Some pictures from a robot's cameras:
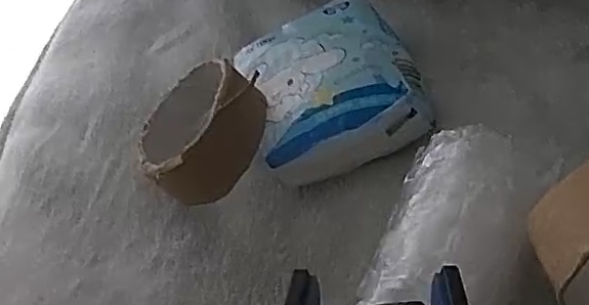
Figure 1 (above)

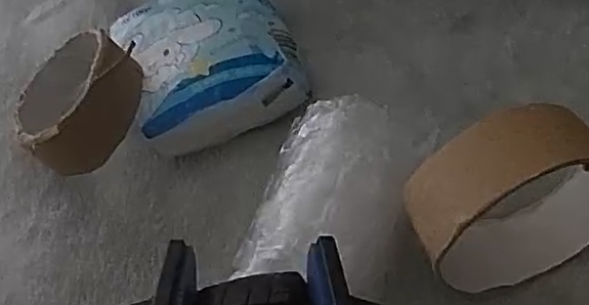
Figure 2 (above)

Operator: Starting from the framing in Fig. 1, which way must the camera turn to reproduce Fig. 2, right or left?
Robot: Right
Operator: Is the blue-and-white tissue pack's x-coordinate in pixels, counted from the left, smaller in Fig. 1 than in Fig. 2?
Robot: No
